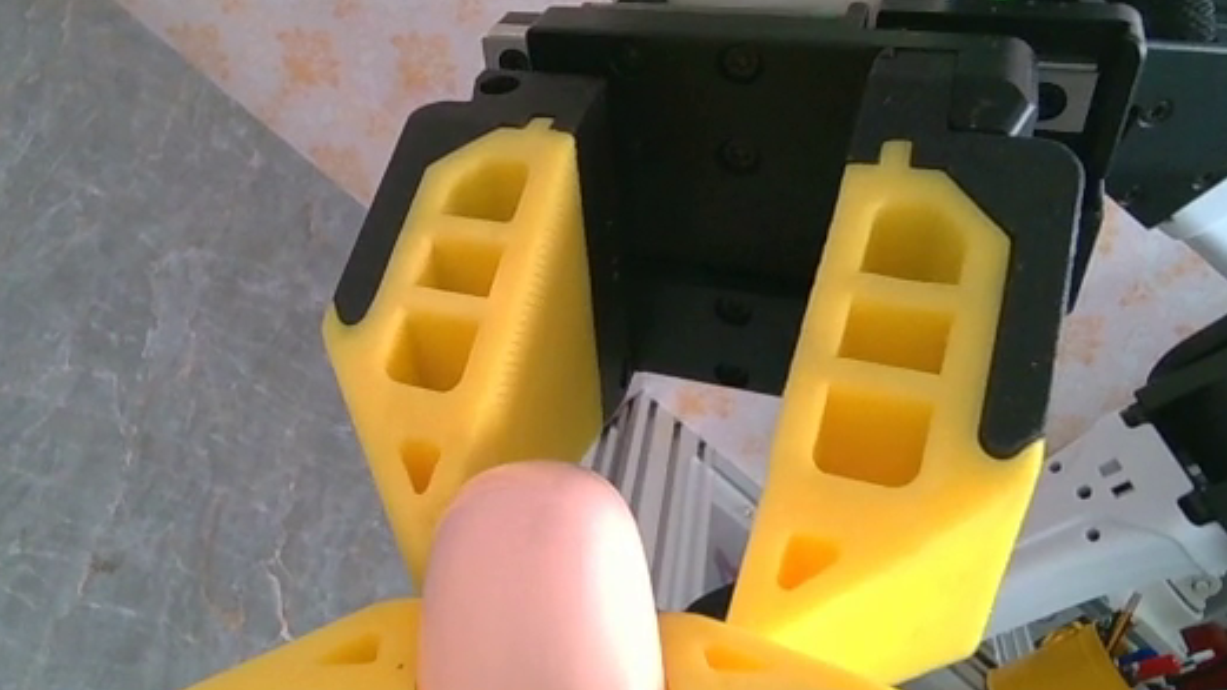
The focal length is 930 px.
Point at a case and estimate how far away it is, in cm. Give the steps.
Pixel: (540, 688)
Edge pixels: (415, 668), (662, 668)
Apparent size = 662 - 415 = 247 px
Actual size ~ 1.9 cm
Distance from the camera = focal length * actual size / apparent size = 930 * 1.9 / 247 = 7.2 cm
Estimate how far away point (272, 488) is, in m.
0.503
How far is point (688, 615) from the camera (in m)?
0.084
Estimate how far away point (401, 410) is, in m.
0.109
